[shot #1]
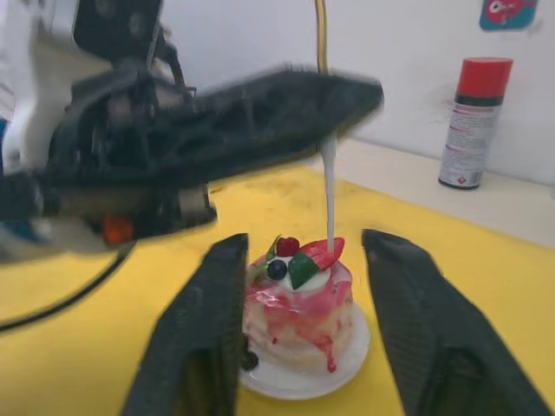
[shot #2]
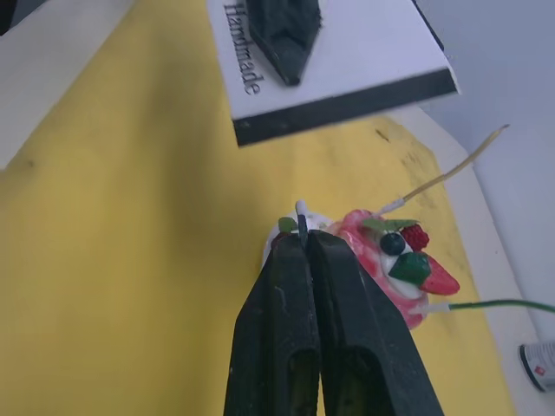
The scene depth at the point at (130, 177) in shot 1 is 105 mm.
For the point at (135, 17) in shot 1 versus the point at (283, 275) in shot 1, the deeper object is the point at (283, 275) in shot 1.
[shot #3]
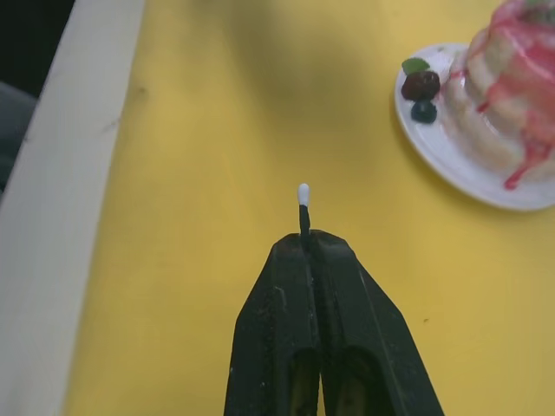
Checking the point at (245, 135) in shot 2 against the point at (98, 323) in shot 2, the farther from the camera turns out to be the point at (98, 323) in shot 2.
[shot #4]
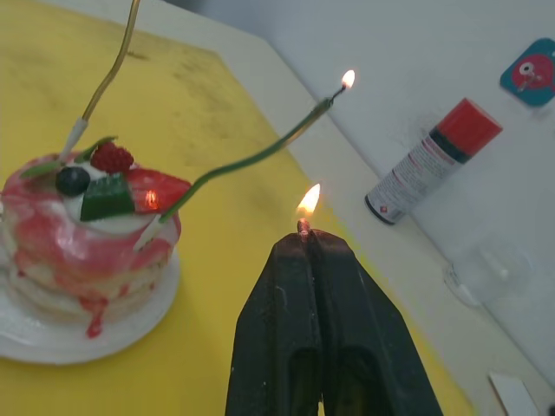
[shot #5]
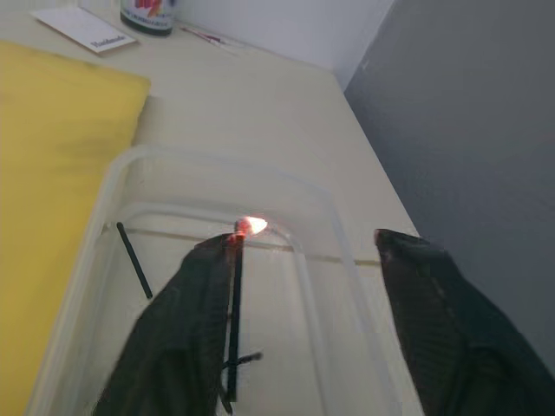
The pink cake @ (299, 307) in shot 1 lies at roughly 223 mm from the camera.
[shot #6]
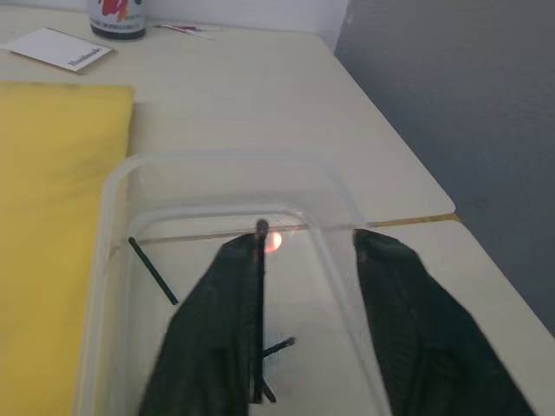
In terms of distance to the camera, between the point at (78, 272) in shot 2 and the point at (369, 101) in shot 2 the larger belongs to the point at (78, 272) in shot 2.
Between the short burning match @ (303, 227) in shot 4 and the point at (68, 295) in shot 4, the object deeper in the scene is the point at (68, 295) in shot 4.
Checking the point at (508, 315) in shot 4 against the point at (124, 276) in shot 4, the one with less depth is the point at (124, 276) in shot 4.
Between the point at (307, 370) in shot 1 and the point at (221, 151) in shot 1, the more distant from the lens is the point at (307, 370) in shot 1.
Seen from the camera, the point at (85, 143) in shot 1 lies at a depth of 109 mm.
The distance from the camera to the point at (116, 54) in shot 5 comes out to 352 mm.
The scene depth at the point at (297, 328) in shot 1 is 225 mm.
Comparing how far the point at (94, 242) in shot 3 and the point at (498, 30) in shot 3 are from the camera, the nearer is the point at (94, 242) in shot 3.
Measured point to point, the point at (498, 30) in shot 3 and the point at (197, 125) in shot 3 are 154 mm apart.
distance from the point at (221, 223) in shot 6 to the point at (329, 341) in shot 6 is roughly 104 mm
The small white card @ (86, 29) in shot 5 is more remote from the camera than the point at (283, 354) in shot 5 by 167 mm.
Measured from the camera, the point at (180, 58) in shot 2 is 295 mm away.
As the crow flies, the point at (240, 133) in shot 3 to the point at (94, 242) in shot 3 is 84 mm.
